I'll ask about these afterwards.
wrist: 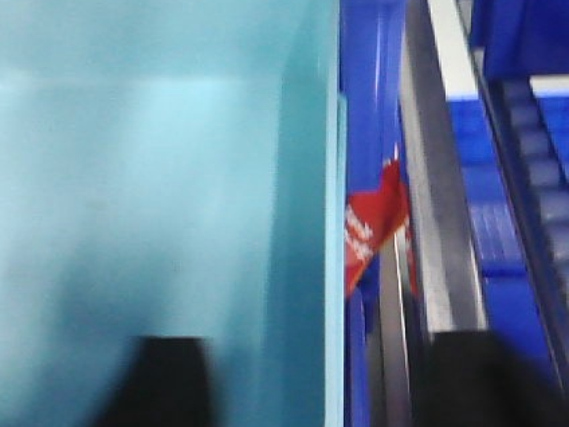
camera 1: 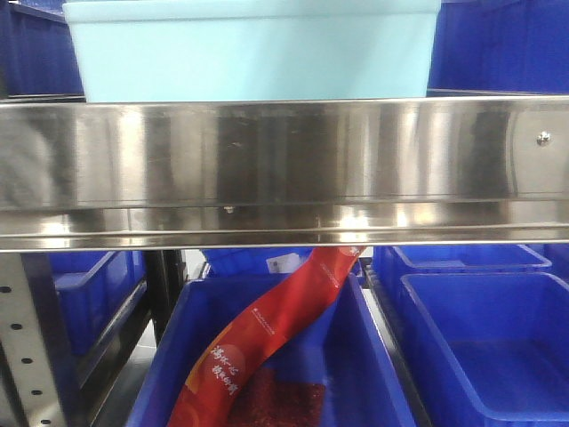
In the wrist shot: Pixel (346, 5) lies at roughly 13in from the camera.
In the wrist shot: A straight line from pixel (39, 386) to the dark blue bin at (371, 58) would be 9in long.
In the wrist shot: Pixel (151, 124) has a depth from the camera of 15in.
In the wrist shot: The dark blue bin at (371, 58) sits 14in from the camera.
